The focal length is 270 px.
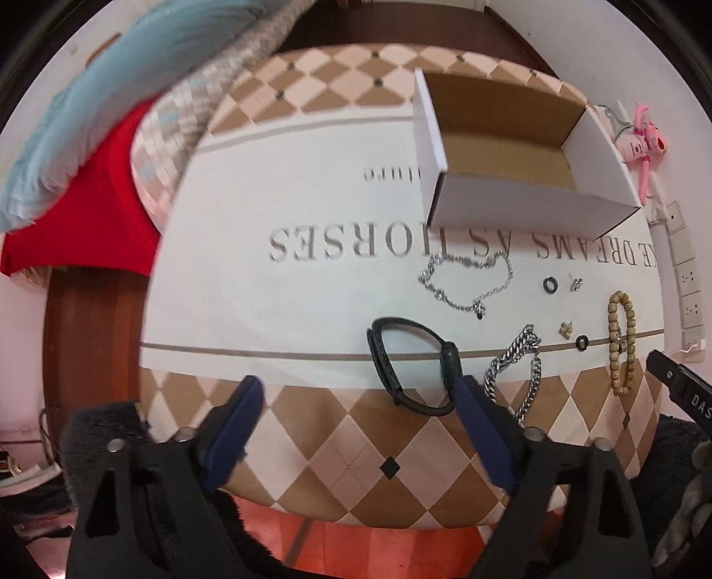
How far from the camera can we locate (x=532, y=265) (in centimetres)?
19.2

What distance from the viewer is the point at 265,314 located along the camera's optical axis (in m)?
0.21

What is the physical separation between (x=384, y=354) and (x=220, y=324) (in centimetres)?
13.7

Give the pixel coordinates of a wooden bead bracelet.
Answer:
(621,343)

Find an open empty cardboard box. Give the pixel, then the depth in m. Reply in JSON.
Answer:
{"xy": [507, 147], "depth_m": 0.213}

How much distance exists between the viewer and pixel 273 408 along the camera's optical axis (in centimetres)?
19.1

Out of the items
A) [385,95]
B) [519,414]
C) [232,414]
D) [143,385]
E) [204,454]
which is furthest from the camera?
[385,95]

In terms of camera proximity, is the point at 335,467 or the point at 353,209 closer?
the point at 335,467

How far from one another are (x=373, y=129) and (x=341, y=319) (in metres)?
0.19

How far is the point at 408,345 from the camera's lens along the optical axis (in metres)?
0.19

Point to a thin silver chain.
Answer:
(467, 281)

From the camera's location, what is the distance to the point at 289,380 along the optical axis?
0.19 meters

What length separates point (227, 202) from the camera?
0.23m

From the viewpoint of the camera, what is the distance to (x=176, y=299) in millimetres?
218

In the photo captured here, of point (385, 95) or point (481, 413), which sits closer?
point (481, 413)

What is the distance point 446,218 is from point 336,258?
0.293 ft

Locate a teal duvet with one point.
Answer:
(103, 103)

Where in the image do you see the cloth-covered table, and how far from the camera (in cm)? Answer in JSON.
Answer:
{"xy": [289, 290], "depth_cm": 20.8}

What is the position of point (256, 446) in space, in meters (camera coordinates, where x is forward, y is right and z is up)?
(0.186, -0.081, -0.114)

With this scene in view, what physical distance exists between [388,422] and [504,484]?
0.415 ft

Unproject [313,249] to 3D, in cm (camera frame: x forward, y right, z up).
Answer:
(21.2, -3.5, 4.2)

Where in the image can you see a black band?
(412, 368)

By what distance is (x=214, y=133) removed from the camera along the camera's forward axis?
0.849ft
